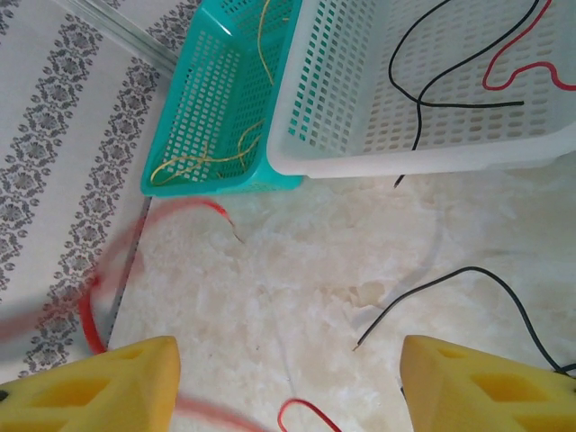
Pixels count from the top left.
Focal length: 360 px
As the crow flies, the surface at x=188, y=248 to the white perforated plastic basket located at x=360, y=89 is 0.359 m.
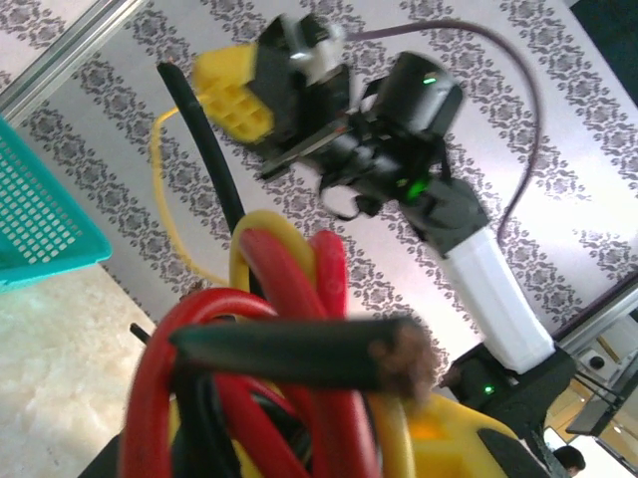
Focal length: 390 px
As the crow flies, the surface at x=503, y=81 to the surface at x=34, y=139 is 0.884 m.
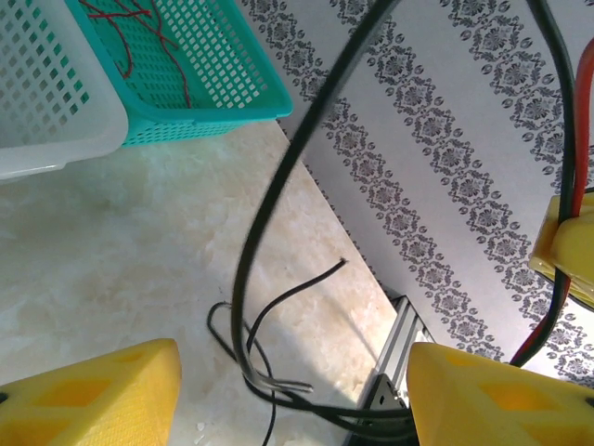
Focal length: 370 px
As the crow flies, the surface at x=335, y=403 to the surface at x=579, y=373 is 0.477 m.
